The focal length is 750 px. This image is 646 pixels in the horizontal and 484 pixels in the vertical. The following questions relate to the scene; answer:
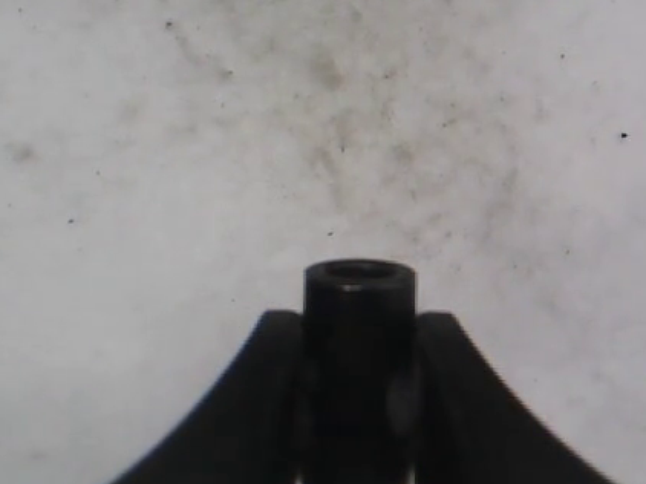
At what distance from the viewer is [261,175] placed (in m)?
0.334

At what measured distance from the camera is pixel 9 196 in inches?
12.41

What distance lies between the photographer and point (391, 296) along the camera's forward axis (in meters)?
0.110

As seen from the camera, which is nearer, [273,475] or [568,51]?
[273,475]

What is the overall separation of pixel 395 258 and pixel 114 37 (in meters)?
0.158

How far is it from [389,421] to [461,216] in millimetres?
248

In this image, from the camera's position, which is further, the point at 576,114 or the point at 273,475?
the point at 576,114

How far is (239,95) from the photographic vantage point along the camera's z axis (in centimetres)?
33.3

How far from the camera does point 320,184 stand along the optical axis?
1.110 feet

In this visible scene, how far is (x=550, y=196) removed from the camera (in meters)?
0.358

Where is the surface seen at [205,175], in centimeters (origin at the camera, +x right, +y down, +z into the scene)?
(-5.1, -2.9, 32.9)

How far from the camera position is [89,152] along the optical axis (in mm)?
321

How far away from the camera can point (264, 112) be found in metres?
0.335

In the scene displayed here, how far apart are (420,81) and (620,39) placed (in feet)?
0.364

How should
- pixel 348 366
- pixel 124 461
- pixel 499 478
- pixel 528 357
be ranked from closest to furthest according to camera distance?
pixel 499 478 → pixel 348 366 → pixel 124 461 → pixel 528 357

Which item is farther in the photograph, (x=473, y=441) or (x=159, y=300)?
(x=159, y=300)

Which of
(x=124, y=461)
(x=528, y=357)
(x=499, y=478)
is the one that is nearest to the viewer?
(x=499, y=478)

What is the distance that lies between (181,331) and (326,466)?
0.223 meters

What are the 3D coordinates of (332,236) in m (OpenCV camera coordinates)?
(0.004, -0.002, 0.339)

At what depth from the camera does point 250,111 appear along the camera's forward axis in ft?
1.094

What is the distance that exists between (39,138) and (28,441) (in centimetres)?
12.1

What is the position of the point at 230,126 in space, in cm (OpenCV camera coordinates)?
(-4.1, -5.1, 33.2)

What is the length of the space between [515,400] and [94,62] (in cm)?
27.8
